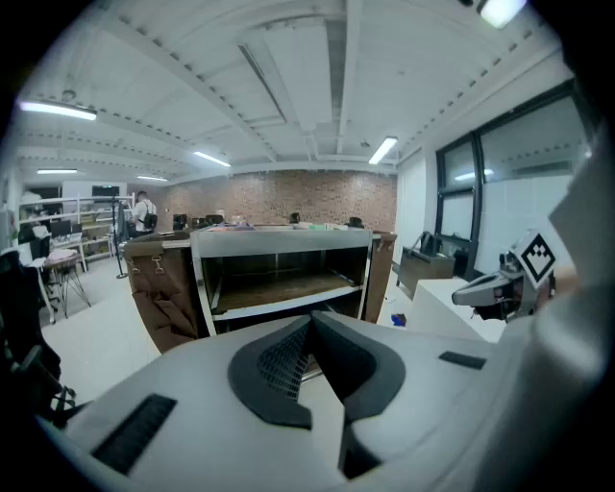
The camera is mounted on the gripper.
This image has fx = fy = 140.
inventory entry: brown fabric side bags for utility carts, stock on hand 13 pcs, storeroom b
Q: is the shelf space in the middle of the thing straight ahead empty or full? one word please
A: empty
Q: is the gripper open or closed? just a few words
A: closed, or nearly so
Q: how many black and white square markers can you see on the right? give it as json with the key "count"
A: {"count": 1}
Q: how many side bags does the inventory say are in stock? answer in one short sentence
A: the inventory lists 13 pcs in stock.
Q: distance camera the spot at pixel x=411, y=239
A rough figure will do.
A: Roughly 285 centimeters
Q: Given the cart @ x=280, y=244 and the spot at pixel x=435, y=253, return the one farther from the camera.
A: The spot at pixel x=435, y=253
